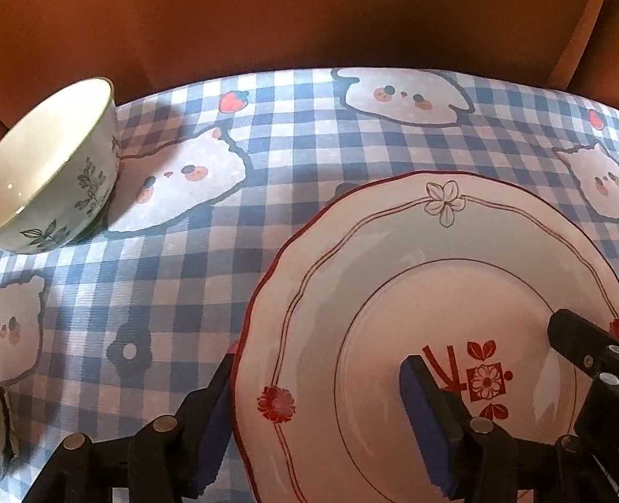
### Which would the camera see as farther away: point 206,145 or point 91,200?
point 206,145

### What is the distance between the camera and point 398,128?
about 20.7 cm

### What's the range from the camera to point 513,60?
about 21.2 cm

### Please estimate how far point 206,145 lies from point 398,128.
about 13.2 cm

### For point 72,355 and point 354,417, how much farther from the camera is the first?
about 3.1 cm

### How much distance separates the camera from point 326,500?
about 8.0 cm

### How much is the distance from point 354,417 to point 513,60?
about 30.3 cm

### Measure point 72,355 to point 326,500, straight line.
about 15.2 cm

